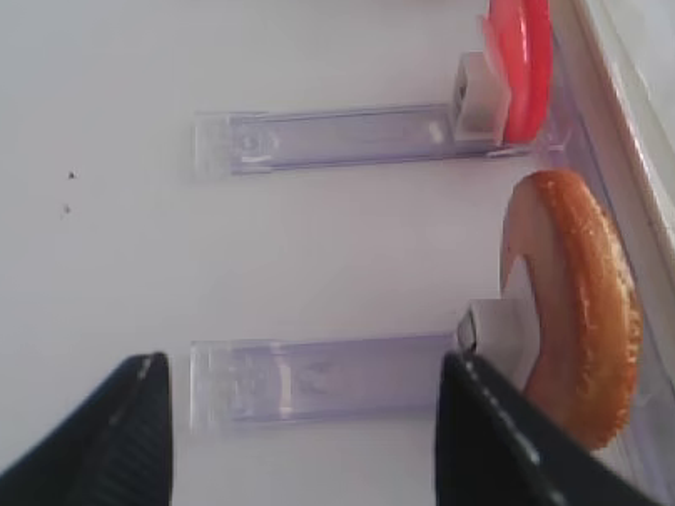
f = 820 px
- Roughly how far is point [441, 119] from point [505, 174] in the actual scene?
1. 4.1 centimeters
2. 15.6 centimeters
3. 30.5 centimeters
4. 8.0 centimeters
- 1
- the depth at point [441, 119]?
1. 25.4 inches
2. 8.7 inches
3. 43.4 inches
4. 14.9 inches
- 4
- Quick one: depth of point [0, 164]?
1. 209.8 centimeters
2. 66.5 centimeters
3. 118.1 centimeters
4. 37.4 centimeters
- 4
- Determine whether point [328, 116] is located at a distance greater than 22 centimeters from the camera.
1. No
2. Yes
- 2
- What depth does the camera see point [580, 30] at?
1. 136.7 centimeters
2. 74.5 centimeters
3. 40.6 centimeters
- 3
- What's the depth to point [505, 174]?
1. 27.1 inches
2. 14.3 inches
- 2
